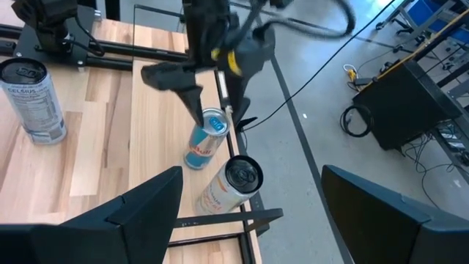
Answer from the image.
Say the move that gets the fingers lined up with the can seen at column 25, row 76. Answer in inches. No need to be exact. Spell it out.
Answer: left by twelve inches; up by one inch
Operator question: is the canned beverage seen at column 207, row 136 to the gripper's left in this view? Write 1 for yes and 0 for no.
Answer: 1
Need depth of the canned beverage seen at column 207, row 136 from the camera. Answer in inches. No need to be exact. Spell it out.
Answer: fourteen inches
